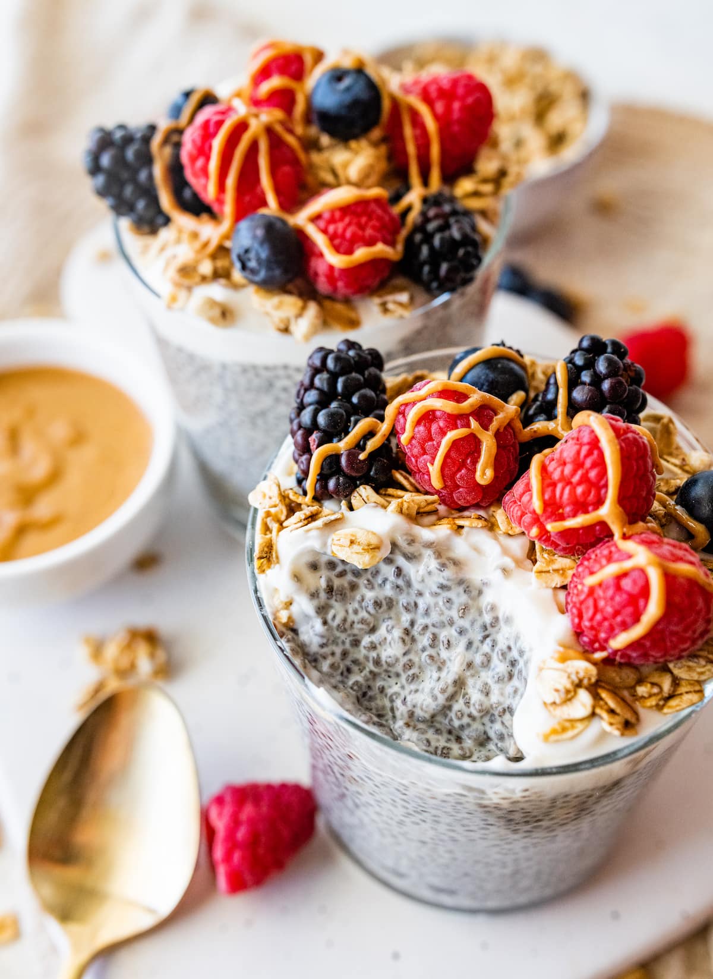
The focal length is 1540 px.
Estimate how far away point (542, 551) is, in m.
0.24
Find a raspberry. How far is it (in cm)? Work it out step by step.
Pixel: (583, 488)
Endpoints: (520, 526), (649, 449)
Apparent size = sqrt((649 - 520)^2 + (526 - 449)^2) = 150 px
Actual size: about 2.3 cm
Distance = focal length * actual size / apparent size = 1540 * 2.3 / 150 = 23.6 cm
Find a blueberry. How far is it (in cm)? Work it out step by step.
Pixel: (494, 375)
Endpoints: (452, 362), (528, 387)
Apparent size = sqrt((528 - 452)^2 + (387 - 362)^2) = 80 px
Actual size: about 1.3 cm
Distance = focal length * actual size / apparent size = 1540 * 1.3 / 80 = 25.0 cm
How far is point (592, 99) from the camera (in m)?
0.42
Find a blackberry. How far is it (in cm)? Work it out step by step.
Pixel: (337, 416)
Endpoints: (338, 499), (342, 340)
Apparent size = sqrt((342 - 338)^2 + (499 - 340)^2) = 159 px
Actual size: about 2.6 cm
Distance = focal length * actual size / apparent size = 1540 * 2.6 / 159 = 25.2 cm
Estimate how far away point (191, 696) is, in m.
0.32
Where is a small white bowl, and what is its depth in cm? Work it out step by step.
Pixel: (541, 172)
Endpoints: (423, 40), (572, 189)
Apparent size = sqrt((572 - 423)^2 + (189 - 40)^2) = 211 px
Actual size: about 5.5 cm
Distance = focal length * actual size / apparent size = 1540 * 5.5 / 211 = 40.1 cm
